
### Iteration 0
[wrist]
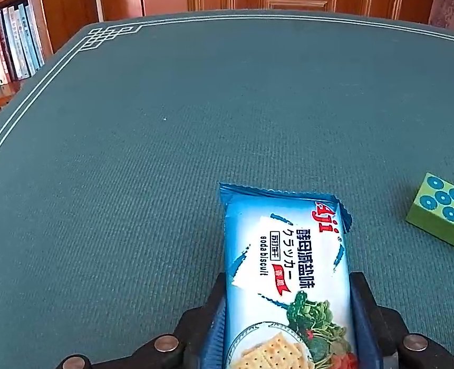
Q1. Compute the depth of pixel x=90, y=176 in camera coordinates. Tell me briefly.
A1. About 19.9 centimeters.

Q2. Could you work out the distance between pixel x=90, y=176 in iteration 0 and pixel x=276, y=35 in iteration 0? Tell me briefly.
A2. It's about 24.3 centimeters.

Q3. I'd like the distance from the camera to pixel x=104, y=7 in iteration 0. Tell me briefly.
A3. Estimated at 72.9 centimeters.


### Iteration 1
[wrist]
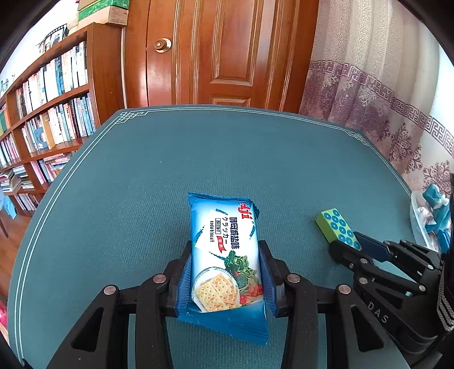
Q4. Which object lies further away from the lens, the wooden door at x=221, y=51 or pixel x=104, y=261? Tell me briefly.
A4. I think the wooden door at x=221, y=51.

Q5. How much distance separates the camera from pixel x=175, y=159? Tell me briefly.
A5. Somewhere near 23.3 centimeters.

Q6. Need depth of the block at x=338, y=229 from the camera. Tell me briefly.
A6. 15.4 centimeters or so.

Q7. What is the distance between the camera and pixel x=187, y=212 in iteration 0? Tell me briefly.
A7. Estimated at 17.2 centimeters.

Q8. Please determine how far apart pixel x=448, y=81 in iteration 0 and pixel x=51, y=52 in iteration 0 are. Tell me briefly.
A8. Somewhere around 69.7 centimeters.


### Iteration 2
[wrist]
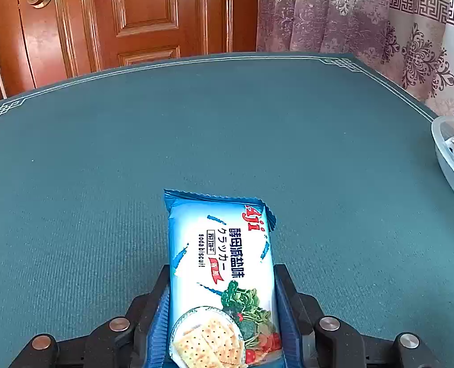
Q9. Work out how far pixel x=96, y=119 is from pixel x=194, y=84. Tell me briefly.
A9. The distance is about 14.3 centimeters.

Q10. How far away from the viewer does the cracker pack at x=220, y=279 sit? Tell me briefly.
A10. Somewhere near 10.4 centimeters.

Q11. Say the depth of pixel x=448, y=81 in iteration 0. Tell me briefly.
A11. Its depth is about 25.2 centimeters.

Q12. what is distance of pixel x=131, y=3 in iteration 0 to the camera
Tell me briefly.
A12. 71.8 centimeters from the camera.


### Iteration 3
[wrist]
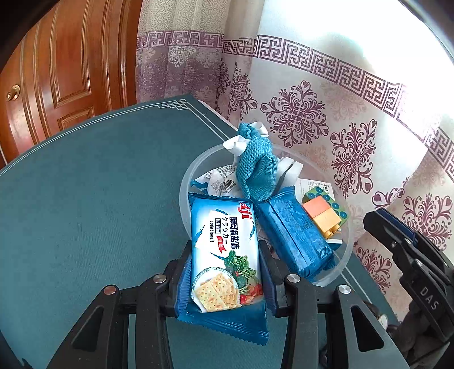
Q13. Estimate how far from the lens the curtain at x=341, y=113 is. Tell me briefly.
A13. Somewhere near 22.9 centimeters.


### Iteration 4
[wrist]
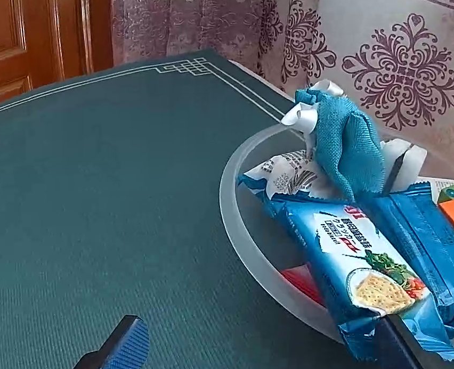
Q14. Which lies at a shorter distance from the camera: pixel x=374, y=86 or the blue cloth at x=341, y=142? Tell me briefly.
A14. The blue cloth at x=341, y=142 sits closer.

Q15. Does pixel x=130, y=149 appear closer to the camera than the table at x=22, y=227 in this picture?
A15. nope

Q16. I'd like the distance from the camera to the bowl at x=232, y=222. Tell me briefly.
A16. Roughly 18.0 centimeters from the viewpoint.

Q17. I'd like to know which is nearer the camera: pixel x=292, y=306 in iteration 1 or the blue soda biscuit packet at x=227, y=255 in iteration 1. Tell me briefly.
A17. Pixel x=292, y=306 in iteration 1, it seems.

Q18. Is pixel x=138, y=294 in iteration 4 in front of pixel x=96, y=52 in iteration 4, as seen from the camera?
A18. yep

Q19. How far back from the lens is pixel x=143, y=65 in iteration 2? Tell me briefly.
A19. The depth is 43.0 centimeters.

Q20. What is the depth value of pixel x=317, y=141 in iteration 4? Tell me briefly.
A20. 17.7 centimeters.

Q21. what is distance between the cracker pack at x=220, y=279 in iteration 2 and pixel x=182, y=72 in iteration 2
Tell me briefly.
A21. That's roughly 36.9 centimeters.

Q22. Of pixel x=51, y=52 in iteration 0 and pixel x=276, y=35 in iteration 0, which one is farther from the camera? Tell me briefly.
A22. That would be pixel x=51, y=52 in iteration 0.

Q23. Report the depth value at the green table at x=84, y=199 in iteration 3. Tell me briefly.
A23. Its depth is about 18.5 centimeters.

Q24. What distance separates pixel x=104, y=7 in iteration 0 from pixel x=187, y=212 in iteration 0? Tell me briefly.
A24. Straight line: 80.2 centimeters.

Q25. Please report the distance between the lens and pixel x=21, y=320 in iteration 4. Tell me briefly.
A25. It's 15.8 centimeters away.

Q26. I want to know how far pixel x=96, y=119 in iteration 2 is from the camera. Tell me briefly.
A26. Somewhere near 29.5 centimeters.

